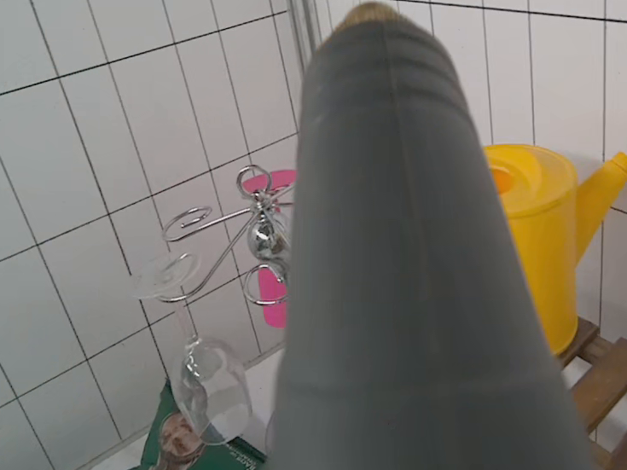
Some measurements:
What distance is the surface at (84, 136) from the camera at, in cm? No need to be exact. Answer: 73 cm
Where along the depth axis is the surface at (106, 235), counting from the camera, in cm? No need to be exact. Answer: 79 cm
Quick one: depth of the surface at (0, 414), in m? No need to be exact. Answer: 0.80 m
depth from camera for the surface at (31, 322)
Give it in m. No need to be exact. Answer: 0.78 m
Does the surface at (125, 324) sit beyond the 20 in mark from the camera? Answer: yes
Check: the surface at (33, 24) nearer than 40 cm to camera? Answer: no
